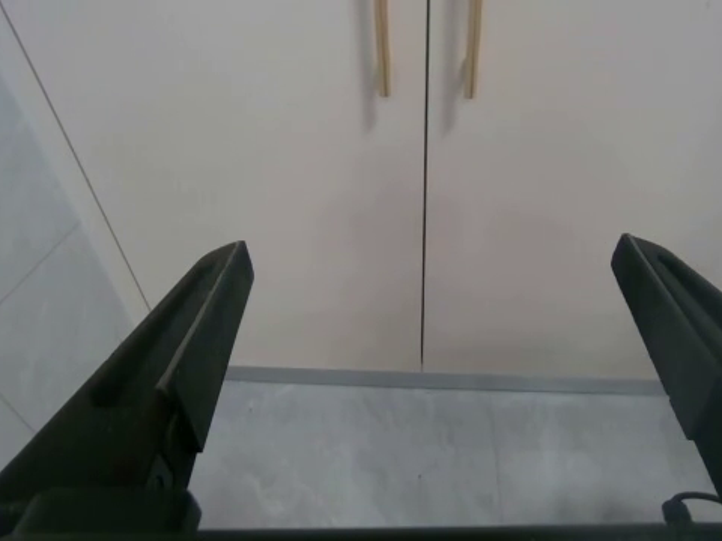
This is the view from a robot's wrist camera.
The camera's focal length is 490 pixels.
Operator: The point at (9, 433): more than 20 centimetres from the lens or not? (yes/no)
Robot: yes
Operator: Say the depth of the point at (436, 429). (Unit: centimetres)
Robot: 79.5
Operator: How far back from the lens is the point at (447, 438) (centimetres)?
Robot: 78.1
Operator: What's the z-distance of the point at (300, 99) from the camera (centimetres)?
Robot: 50.0
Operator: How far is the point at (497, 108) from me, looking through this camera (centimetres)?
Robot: 48.1
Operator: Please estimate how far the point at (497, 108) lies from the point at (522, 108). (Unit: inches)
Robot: 1.0
